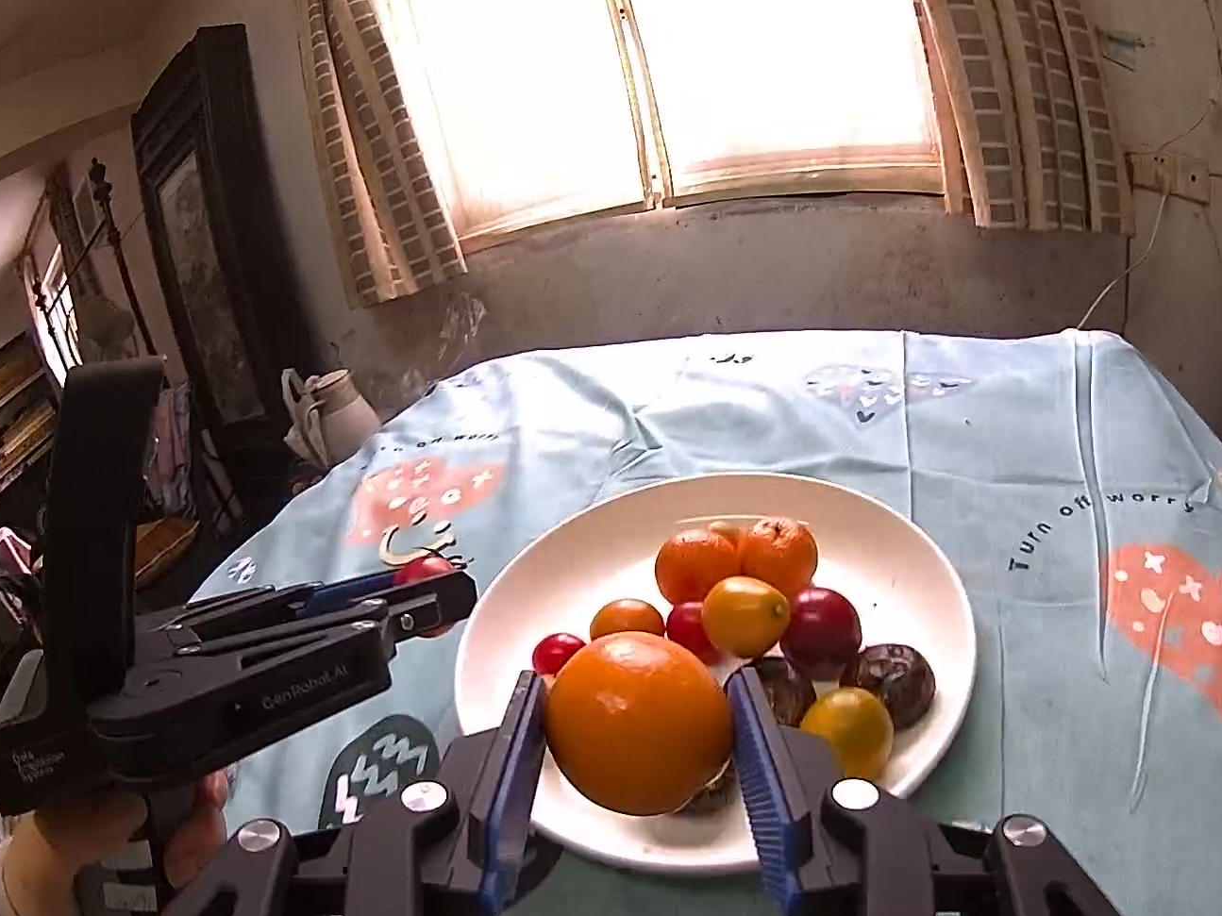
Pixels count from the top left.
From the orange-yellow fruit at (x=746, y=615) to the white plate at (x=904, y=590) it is 10.3 cm.
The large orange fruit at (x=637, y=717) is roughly 3.6 cm across.
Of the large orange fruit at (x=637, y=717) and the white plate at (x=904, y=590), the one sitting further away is the white plate.
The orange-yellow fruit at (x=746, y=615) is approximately 3.8 cm in width.
